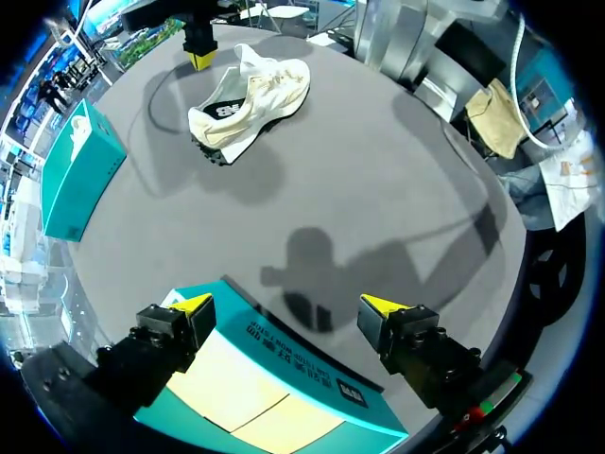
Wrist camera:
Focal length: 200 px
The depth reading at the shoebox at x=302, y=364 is 21.3 cm.
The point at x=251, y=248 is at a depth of 31.0 cm.
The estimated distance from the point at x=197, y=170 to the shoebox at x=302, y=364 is 36.5 cm.
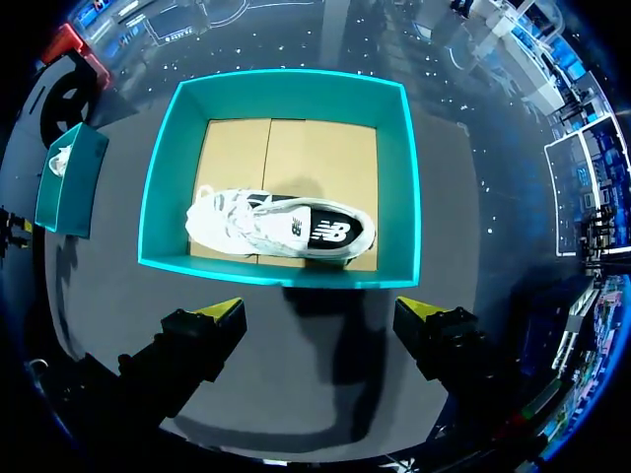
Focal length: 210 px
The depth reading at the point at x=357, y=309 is 35.7 cm.
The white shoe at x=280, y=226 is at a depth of 26.4 cm.
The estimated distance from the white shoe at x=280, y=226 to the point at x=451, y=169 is 40.3 cm.
